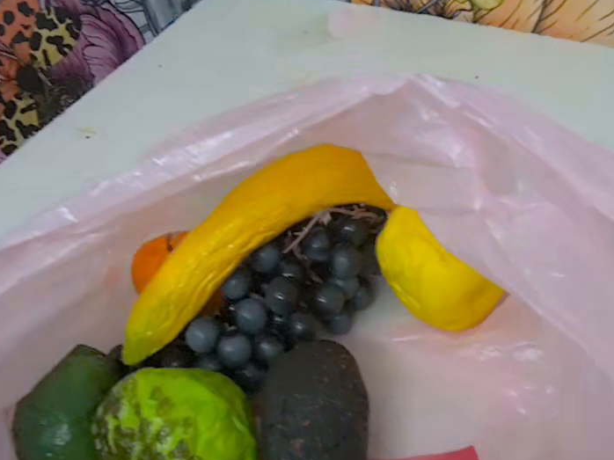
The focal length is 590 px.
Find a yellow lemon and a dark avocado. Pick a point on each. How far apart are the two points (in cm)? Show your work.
Yellow lemon: pixel (433, 281), depth ≈ 30.4 cm
Dark avocado: pixel (316, 447), depth ≈ 26.1 cm
Offset across the image ≈ 9.0 cm
Depth offset = 30.4 - 26.1 = 4.3 cm
Distance = √(offset across the image² + depth offset²) = √(9.0² + 4.3²) = 10.0 cm
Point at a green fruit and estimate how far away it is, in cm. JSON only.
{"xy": [56, 417], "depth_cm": 28.6}
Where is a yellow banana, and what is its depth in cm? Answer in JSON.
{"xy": [248, 226], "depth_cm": 30.4}
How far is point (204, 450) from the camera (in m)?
0.258
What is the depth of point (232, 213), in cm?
30.3
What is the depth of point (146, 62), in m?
0.565
